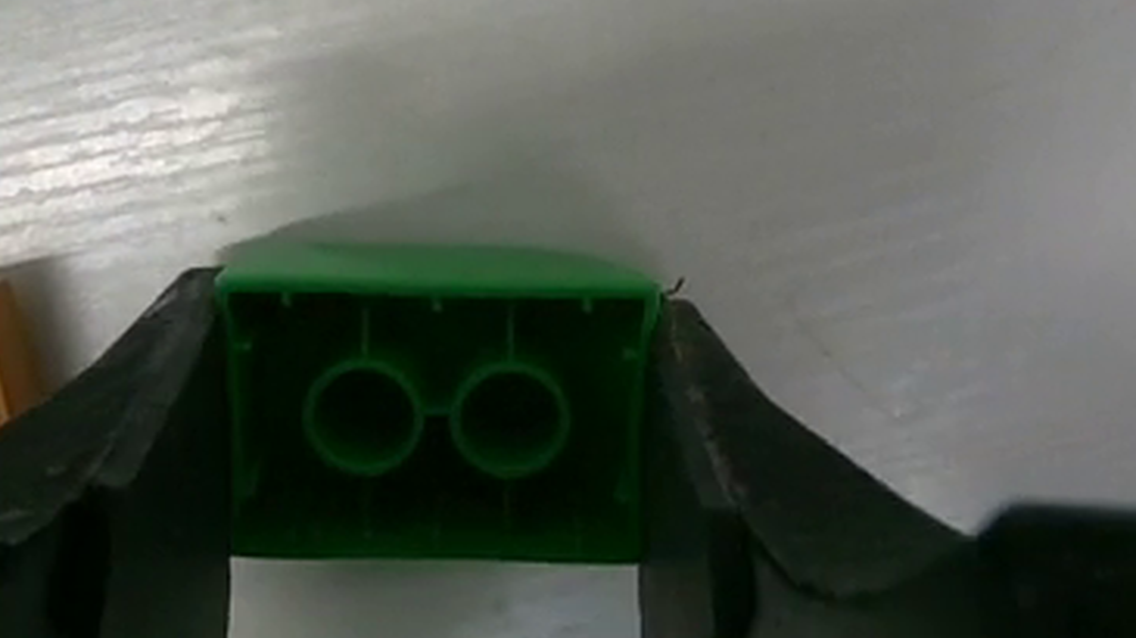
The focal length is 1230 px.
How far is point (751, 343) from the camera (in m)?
0.15
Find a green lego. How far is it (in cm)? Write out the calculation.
Pixel: (434, 399)
Edge pixels: (433, 556), (439, 248)
Size in the image = √((439 - 433)² + (556 - 248)²) = 308 px
Real size ≈ 3.5 cm
Depth = focal length × real size / size in the image = 1230 × 3.5 / 308 = 14.0 cm
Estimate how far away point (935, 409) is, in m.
0.15
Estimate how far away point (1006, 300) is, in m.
0.15
